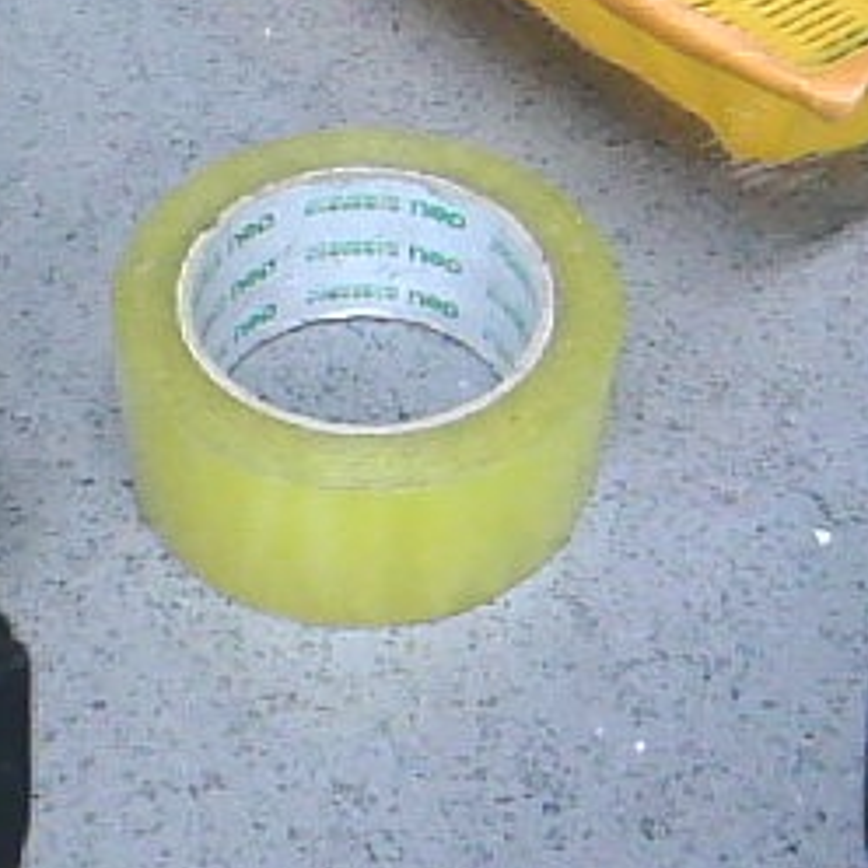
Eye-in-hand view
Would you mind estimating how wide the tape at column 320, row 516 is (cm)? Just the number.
10.1
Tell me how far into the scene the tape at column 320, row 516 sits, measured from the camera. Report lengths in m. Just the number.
0.340
